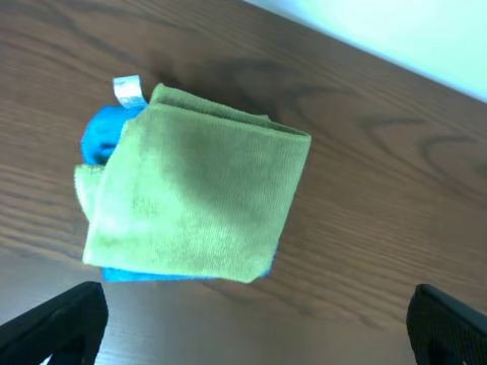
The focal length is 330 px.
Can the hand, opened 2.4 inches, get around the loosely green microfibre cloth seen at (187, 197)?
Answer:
no
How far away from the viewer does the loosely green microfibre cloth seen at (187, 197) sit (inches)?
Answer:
9.5 inches
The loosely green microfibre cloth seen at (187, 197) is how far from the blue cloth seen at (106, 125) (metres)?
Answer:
0.093 metres
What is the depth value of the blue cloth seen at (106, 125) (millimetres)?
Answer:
264 millimetres
